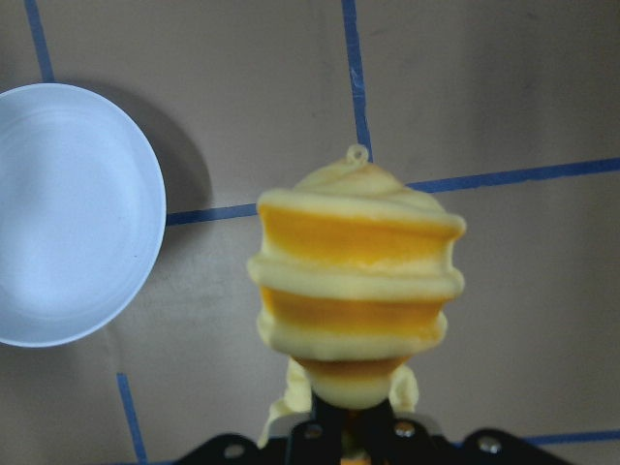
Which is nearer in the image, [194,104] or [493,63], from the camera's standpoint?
[493,63]

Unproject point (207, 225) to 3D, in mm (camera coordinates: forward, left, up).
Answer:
(378, 87, 6)

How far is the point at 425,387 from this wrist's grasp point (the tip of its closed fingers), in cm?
26.9

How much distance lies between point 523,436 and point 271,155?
0.335 m

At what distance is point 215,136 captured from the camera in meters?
0.360

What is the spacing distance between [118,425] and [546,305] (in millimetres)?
406

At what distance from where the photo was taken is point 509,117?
34.2cm

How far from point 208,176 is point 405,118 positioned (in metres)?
0.163

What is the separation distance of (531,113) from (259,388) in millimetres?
324

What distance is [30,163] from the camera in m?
0.373

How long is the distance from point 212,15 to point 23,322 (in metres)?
0.292

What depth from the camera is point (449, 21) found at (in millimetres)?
329

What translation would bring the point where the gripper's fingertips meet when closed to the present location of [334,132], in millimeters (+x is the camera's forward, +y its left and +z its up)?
(193, -6, 136)

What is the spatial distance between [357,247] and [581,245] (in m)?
0.313

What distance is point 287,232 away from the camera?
126mm

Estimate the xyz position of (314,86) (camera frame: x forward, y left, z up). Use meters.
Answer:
(0.346, -0.002, 0.112)

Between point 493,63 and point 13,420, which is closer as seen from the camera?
point 493,63

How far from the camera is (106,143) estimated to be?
1.195 feet

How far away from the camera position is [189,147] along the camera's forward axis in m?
0.364

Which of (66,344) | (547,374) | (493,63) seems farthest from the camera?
(66,344)

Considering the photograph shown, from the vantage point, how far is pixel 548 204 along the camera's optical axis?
1.166 ft

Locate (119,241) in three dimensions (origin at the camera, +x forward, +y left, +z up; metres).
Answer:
(0.384, 0.164, -0.008)

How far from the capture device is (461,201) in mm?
359

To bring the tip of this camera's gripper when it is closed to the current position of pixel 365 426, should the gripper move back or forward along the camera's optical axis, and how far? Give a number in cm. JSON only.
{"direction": "back", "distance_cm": 3.7}

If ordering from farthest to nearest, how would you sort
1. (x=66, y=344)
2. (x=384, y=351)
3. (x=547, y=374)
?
(x=66, y=344)
(x=547, y=374)
(x=384, y=351)

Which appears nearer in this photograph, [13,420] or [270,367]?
[270,367]

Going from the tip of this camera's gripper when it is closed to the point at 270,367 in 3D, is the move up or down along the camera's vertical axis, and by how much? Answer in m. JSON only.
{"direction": "down", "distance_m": 0.064}
